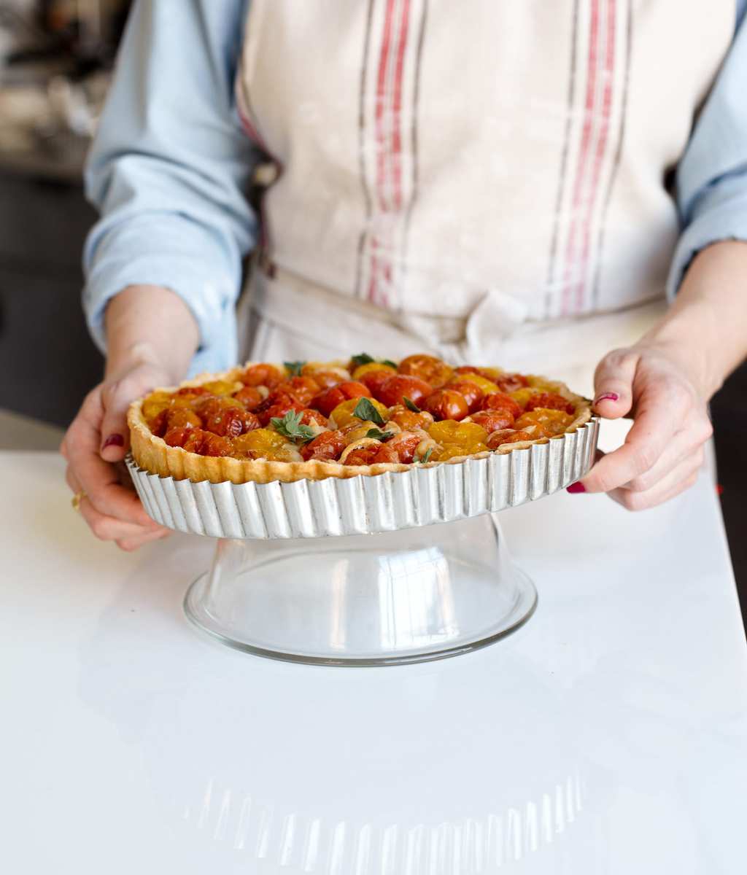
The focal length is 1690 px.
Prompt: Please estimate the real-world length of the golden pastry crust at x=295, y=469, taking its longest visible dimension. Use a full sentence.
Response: The estimate for the length of the golden pastry crust at x=295, y=469 is 239 mm.

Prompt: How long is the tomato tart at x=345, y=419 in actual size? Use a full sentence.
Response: In real life, the tomato tart at x=345, y=419 is about 251 mm long.

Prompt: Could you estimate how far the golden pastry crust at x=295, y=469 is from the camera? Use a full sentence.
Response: In camera coordinates, the golden pastry crust at x=295, y=469 has a depth of 862 mm.

